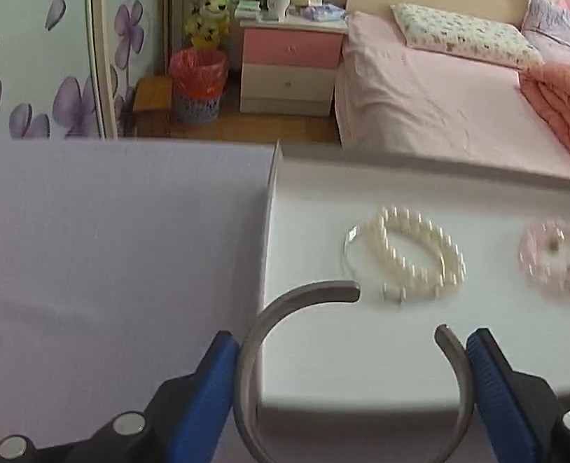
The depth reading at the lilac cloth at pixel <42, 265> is two hundred fifty-nine millimetres.
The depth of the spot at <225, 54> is one thousand eight hundred millimetres.
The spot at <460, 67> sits one thousand four hundred seventy-seven millimetres from the camera.
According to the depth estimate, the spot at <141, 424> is seventy-four millimetres from the camera.
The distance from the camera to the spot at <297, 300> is one hundred thirty millimetres.
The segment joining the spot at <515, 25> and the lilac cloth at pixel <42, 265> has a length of two thousand three hundred sixty-four millimetres.
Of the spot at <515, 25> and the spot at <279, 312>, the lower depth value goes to the spot at <279, 312>.
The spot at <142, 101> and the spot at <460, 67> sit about one thousand two hundred forty-three millimetres from each other.
